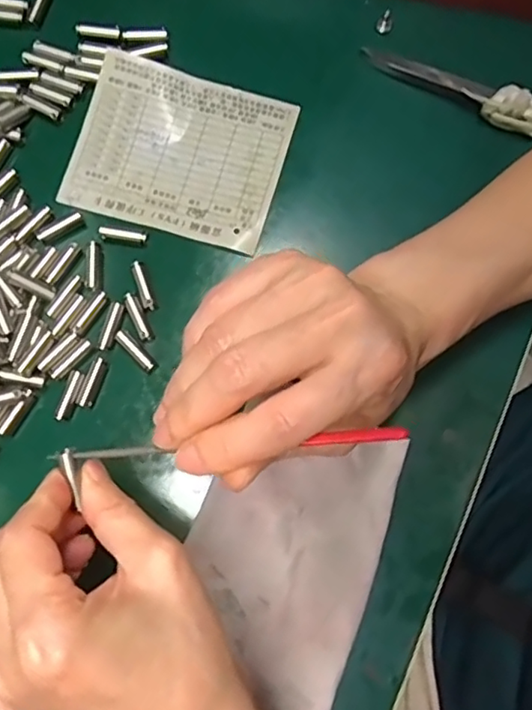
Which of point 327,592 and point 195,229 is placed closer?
point 327,592

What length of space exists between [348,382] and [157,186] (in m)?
0.182

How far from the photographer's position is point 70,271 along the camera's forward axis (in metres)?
0.301

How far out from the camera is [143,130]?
0.321 m

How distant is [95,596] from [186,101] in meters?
0.254

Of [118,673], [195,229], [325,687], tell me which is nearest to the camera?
[118,673]

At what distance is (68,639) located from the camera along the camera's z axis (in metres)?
0.176

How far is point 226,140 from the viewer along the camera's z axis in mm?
322

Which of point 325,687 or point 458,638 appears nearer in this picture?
point 325,687

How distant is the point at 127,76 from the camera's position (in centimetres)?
32.1

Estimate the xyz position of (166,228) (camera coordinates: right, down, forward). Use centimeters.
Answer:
(-5.2, -6.6, 31.0)

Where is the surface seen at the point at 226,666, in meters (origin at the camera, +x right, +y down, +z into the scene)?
(-0.014, 0.109, 0.207)

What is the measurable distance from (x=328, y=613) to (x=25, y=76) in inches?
12.40

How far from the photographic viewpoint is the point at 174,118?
323 mm

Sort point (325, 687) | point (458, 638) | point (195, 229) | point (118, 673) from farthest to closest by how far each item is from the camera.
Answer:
point (458, 638) > point (195, 229) > point (325, 687) > point (118, 673)

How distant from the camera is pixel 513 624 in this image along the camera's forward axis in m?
0.351

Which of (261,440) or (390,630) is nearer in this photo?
(261,440)

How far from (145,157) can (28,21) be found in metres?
0.105

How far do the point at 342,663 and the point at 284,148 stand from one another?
0.253 meters

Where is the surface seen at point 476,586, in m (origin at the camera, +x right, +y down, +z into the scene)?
(0.131, 0.144, 0.375)

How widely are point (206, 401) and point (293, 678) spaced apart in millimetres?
149

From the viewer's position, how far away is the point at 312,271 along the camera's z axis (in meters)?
0.205

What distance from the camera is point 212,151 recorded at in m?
0.322
